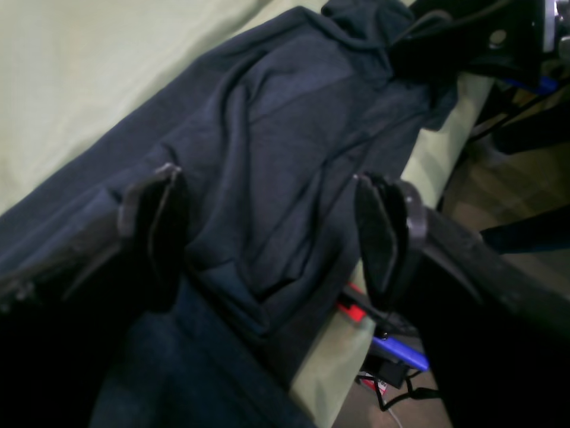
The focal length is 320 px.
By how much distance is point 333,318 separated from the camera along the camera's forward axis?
200 mm

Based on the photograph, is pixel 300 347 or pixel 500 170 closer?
pixel 300 347

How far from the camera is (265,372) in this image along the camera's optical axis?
0.578ft

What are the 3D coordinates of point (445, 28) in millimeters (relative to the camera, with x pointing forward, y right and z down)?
(223, 110, -126)

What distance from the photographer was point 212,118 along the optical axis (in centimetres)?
20.9

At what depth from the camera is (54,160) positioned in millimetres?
174

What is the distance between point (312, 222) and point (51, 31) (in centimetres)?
19.9

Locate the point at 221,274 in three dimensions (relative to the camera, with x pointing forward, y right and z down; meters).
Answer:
(0.179, -0.035, 0.034)

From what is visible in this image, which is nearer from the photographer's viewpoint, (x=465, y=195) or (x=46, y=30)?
(x=46, y=30)

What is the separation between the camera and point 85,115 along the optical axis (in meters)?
0.18

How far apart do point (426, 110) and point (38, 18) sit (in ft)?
0.92

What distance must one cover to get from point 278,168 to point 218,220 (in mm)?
55

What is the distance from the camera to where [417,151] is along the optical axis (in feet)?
0.85

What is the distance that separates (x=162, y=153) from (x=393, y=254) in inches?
6.31

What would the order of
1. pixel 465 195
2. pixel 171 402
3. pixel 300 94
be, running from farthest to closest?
pixel 465 195 > pixel 300 94 > pixel 171 402

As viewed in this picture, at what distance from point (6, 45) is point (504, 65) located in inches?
12.52

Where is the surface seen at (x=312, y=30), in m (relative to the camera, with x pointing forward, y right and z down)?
(0.256, 0.021, -0.145)

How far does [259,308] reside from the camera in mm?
181

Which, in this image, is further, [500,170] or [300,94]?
[500,170]

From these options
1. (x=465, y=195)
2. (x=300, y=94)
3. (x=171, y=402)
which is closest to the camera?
(x=171, y=402)

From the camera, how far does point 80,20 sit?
0.654 feet

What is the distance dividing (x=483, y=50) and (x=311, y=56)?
0.12 metres

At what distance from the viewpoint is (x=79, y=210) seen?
17.1 cm
